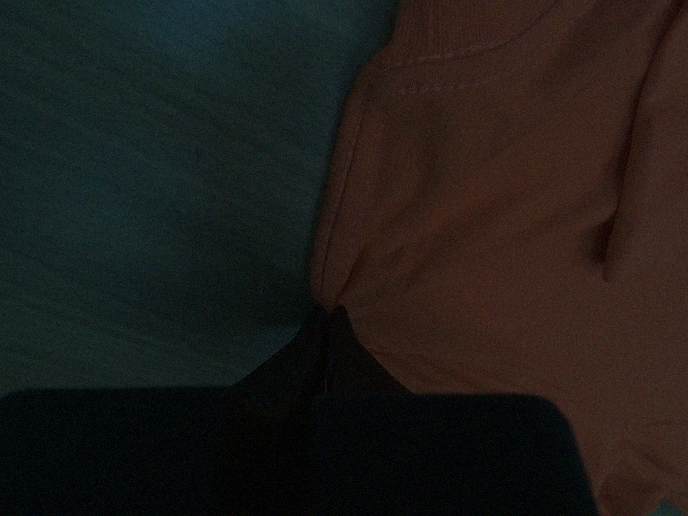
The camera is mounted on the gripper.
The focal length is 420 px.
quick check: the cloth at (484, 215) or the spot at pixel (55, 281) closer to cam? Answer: The spot at pixel (55, 281)
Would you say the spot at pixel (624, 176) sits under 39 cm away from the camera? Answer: Yep
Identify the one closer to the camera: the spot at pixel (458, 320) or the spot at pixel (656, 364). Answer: The spot at pixel (458, 320)
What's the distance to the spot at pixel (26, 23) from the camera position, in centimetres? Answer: 10.4 cm
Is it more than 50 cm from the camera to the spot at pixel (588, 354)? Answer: Nope
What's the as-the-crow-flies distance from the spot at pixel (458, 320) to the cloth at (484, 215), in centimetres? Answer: 4.2 cm
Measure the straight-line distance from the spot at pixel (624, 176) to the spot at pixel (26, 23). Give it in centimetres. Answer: 19.5 cm
